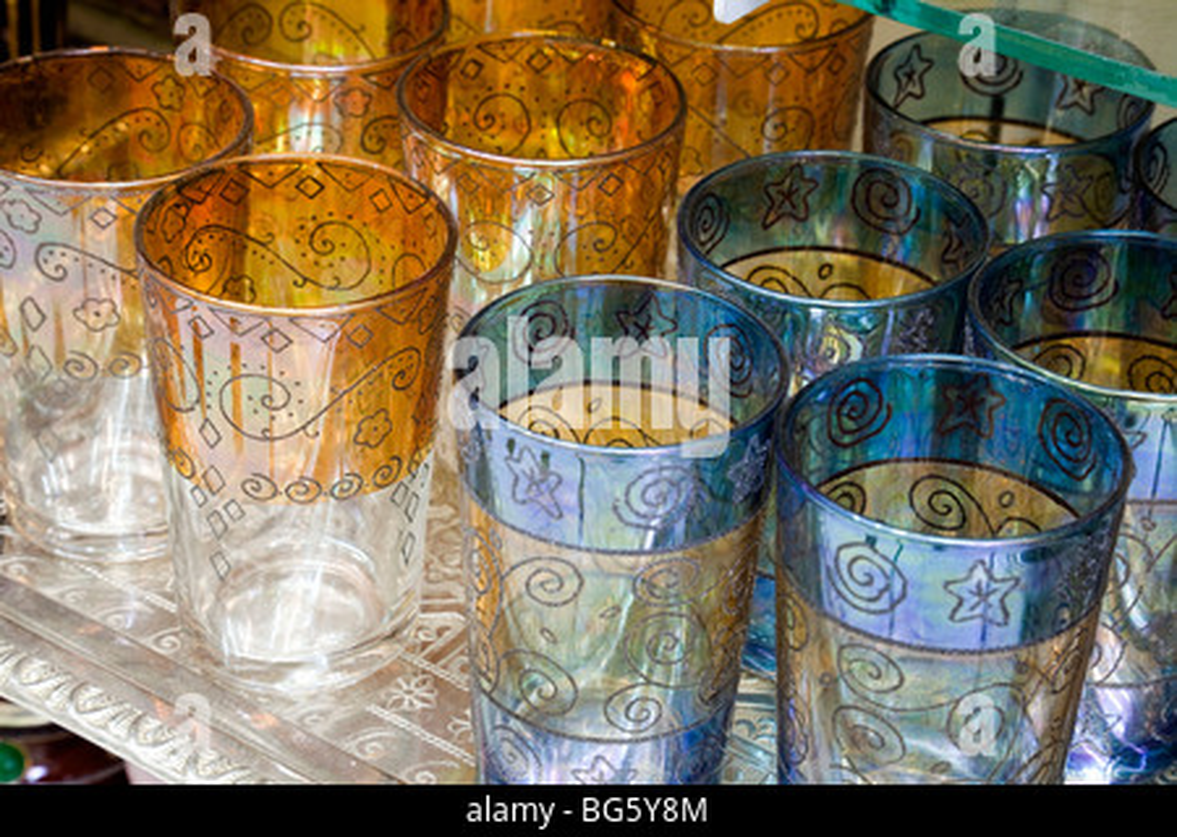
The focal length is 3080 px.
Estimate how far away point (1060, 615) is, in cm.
52.2
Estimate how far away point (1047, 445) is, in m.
0.56
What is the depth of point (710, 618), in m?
0.55
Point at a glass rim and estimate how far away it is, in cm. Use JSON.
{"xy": [953, 364], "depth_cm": 55.8}
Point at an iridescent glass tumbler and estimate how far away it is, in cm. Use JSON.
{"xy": [294, 406], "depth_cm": 57.1}
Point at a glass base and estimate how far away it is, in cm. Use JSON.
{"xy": [302, 623], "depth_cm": 61.8}
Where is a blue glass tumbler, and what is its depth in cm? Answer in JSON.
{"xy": [835, 273], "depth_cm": 64.0}
